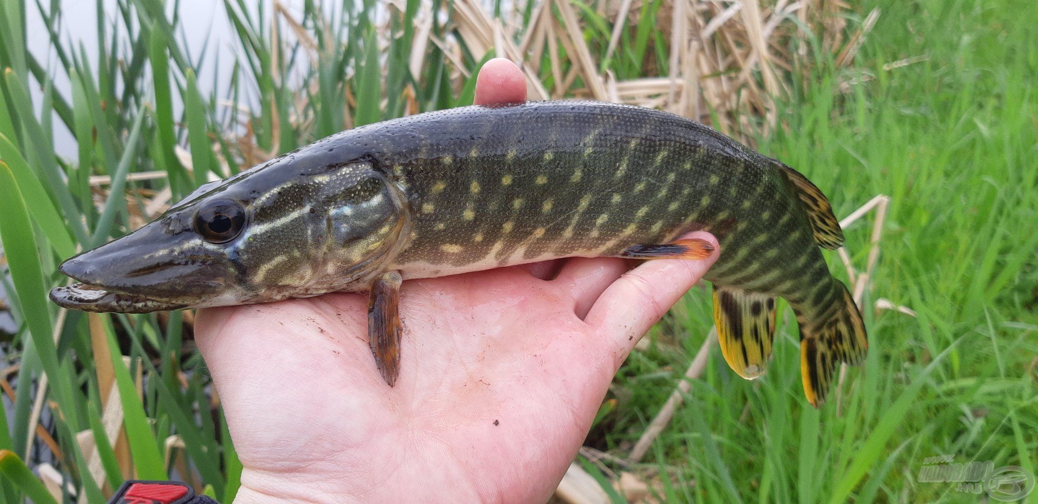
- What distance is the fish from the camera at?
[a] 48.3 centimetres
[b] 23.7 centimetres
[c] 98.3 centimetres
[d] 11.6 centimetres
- [b]
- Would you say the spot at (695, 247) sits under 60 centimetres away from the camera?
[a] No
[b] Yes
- [b]
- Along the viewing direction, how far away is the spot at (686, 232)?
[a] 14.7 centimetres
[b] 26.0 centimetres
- [b]
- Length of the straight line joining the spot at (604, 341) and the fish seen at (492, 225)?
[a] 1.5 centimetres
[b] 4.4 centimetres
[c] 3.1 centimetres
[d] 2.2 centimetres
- [b]
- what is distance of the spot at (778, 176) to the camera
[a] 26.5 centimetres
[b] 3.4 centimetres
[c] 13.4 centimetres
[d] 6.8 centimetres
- [a]
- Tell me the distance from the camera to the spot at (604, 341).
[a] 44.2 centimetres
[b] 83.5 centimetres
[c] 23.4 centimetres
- [c]
